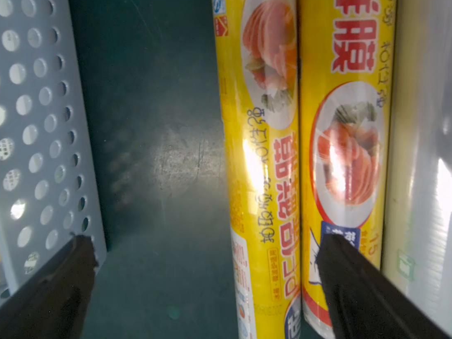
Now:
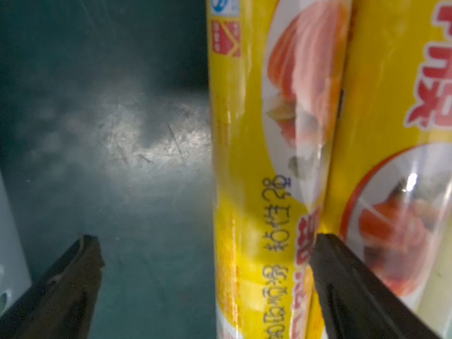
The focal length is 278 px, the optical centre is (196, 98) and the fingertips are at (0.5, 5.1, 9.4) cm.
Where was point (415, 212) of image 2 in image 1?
[349, 133]
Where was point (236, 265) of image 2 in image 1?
[237, 180]
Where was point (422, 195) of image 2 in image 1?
[351, 120]
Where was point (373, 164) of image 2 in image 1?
[320, 102]
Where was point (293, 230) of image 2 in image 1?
[270, 148]
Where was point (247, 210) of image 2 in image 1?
[240, 136]
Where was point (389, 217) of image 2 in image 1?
[334, 138]
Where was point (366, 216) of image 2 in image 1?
[321, 141]
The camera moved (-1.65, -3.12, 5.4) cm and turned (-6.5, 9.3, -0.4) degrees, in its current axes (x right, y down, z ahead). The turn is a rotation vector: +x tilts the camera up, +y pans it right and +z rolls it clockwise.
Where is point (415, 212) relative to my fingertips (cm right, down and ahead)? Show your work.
In image 1: (349, 133)
Lens distortion: small
Without the rotation = (349, 133) rotated by (6.5, -9.3, 0.4) degrees = (294, 101)
Disparity in x = 294 - 415 = -121 px
Pixels from centre = 294 - 196 = 98 px
Depth = (focal length × move right - pixels from centre × move ahead) / disparity = (278 × (-1.65) - 98 × 5.4) / (-121) = (-458.7 - 529.2) / (-121) = -987.9 / (-121) = 8.2 cm
Right of the camera ≈ 6.4 cm
Down from the camera ≈ 3.2 cm
Offset = (right, down, depth) - fingertips = (6.4, 3.2, 8.2) - (0.5, 5.1, 9.4) = (5.9, -1.9, -1.2) cm
Would the fingertips close on that exact spot? no
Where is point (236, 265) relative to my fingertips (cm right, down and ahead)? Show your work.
In image 1: (237, 180)
Lens distortion: small
Without the rotation = (237, 180) rotated by (6.5, -9.3, 0.4) degrees = (191, 146)
Disparity in y = 146 - 265 = -119 px
Pixels from centre = 146 - 98 = 48 px
Depth = (focal length × move down - pixels from centre × move ahead) / disparity = (278 × (-3.12) - 48 × 5.4) / (-119) = (-867.36 - 259.2) / (-119) = -1126.56 / (-119) = 9.5 cm
Right of the camera ≈ 1.4 cm
Down from the camera ≈ 5.4 cm
Offset = (right, down, depth) - fingertips = (1.4, 5.4, 9.5) - (0.5, 5.1, 9.4) = (0.9, 0.3, 0.1) cm
Would the fingertips close on that exact spot? yes
